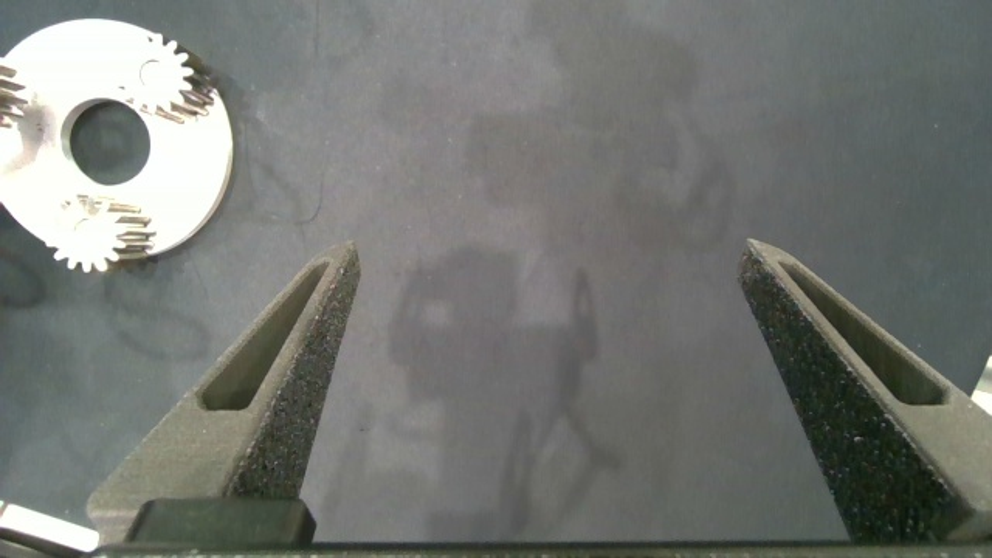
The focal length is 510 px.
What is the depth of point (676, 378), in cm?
33.0
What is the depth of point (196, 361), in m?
0.313
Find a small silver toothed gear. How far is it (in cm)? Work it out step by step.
Position in the image: (104, 237)
Edges: (96, 269), (110, 199)
Size in pixels = √((110 - 96)² + (269 - 199)²) = 71 px
Physical size ≈ 4.1 cm
Distance from the camera = focal length · physical size / size in pixels = 510 · 4.1 / 71 = 29.5 cm
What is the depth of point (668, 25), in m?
0.314
